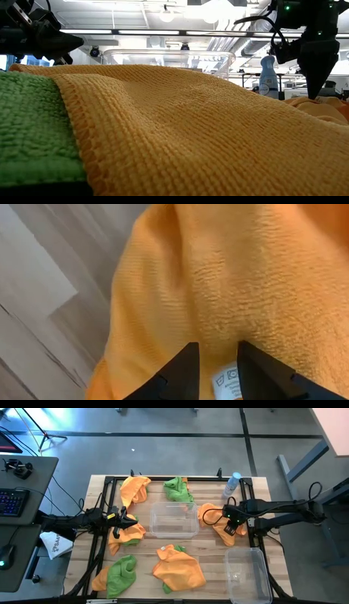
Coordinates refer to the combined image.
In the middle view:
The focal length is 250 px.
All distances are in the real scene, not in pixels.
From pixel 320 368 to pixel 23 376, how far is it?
22.3cm

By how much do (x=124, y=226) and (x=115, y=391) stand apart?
0.396 feet

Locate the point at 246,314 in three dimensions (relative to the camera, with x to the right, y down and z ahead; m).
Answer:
(0.031, 0.006, 0.104)

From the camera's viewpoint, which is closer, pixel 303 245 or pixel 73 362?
pixel 303 245

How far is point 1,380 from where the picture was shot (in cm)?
21.7

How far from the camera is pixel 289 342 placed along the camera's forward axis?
0.101m

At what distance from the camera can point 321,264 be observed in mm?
103

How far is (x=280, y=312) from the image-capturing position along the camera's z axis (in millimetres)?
101

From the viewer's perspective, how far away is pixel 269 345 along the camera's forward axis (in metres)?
0.103

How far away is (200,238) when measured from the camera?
12.2cm

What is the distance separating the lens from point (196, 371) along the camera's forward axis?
0.082 metres

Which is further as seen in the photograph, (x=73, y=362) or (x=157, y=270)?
(x=73, y=362)

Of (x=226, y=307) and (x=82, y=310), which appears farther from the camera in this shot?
(x=82, y=310)

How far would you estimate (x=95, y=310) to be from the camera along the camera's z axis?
0.642 ft

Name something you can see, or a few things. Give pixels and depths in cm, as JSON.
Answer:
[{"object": "white care label", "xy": [222, 387], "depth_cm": 11.2}, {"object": "orange towel", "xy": [212, 325], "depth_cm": 11.0}]

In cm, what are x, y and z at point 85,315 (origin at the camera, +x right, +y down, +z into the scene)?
(-6.8, 1.1, 19.7)

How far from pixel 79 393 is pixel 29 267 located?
0.354 ft
